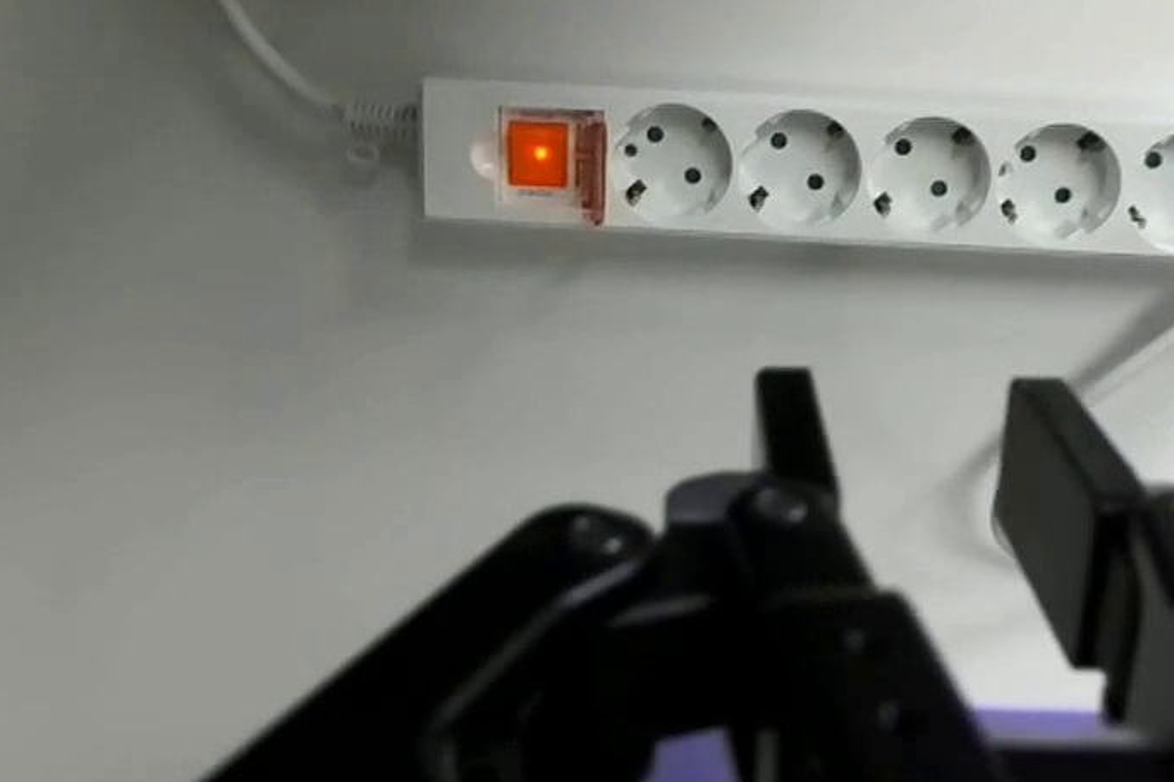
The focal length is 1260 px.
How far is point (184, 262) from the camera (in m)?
0.474
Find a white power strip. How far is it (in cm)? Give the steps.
Location: (999, 176)
Edge pixels: (909, 245), (916, 103)
Span in pixels = √((916 - 909)² + (245 - 103)²) = 142 px
True span ≈ 4.8 cm
Distance = focal length · true span / span in pixels = 1260 · 4.8 / 142 = 42.6 cm
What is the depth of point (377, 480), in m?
0.498
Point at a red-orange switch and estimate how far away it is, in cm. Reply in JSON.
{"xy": [533, 136], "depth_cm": 42.8}
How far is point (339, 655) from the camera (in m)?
0.522
